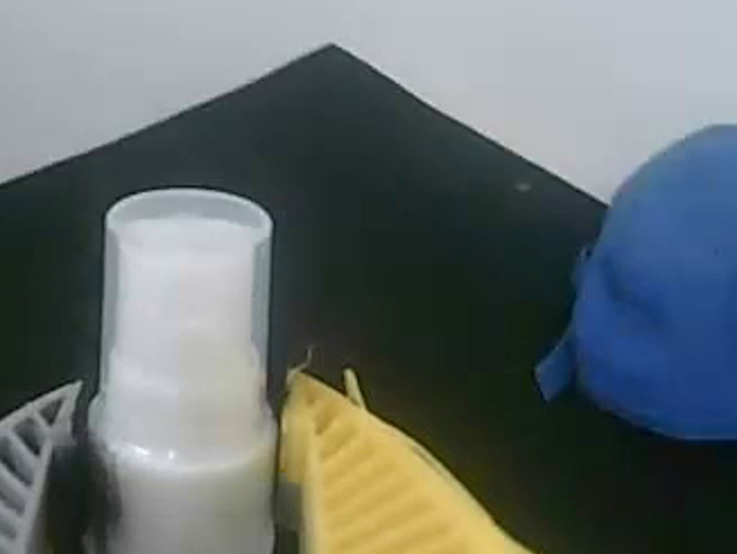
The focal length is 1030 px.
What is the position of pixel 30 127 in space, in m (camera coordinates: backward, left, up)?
(-1.025, 0.349, 0.154)

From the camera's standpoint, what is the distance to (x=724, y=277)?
19.82 inches

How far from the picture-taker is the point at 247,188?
0.62 m

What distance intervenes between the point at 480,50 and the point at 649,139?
0.401 feet

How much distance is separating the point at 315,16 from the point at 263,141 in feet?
0.46

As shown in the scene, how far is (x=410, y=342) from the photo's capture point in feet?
1.80

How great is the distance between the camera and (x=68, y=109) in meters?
0.98

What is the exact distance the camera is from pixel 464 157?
69.4cm

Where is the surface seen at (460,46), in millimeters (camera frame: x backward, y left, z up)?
(-693, -61, 154)

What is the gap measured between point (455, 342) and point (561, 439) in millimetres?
74

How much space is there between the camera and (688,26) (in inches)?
23.61

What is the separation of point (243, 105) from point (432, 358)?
249mm

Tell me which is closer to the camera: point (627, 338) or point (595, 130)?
point (627, 338)

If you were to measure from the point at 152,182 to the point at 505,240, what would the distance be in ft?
0.70

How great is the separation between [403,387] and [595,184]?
0.23 meters

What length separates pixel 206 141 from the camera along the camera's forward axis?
652 mm

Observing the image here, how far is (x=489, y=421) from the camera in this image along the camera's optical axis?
51.6cm

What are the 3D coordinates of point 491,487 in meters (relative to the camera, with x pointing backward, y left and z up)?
(-0.485, -0.055, -0.095)

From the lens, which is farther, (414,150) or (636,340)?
(414,150)

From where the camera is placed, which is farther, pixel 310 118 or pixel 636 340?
pixel 310 118

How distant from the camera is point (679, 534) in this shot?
0.49 m
